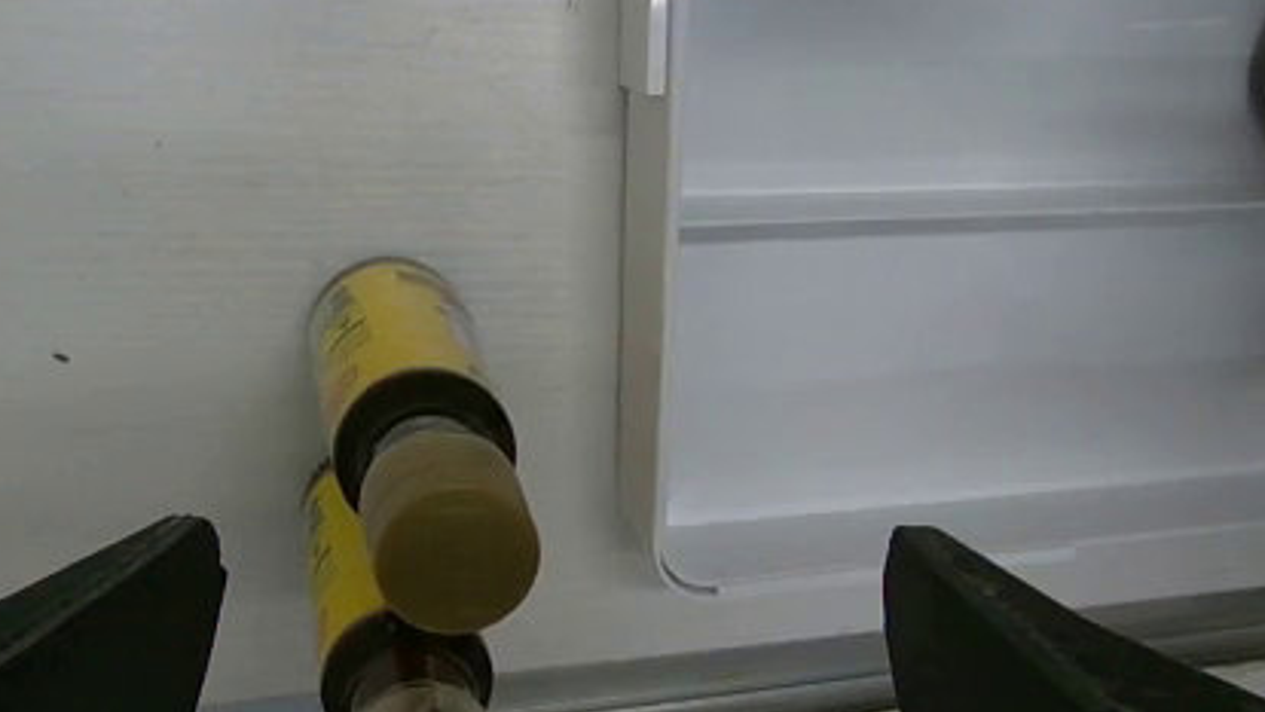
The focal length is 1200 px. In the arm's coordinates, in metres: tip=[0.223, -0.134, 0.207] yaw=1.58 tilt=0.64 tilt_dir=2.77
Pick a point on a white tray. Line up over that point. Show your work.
White tray: at (982, 267)
Where the gripper would land: (433, 360)
Error right in the picture ≈ 0.181 m
Error up in the picture ≈ -0.005 m (as if seen from straight overhead; perspective puts the point's pixel above the landing spot)
Picture right, in the arm's axes = (cos(yaw), sin(yaw)) = (cos(1.58), sin(1.58)) = (-0.009, 1.000)
Picture up, in the arm's axes = (-sin(yaw), cos(yaw)) = (-1.000, -0.009)
Move = error right × picture right + error up × picture up = 0.181 × (-0.009, 1.000) + (-0.005) × (-1.000, -0.009) = (0.003, 0.181) m
New position = tip + move = (0.223, -0.134) + (0.003, 0.181) = (0.226, 0.047) m
Length of the move = √(0.003² + 0.181²) = 0.181 m
Lined up already (within 0.02 m)? 0.181 ≥ 0.02, so no
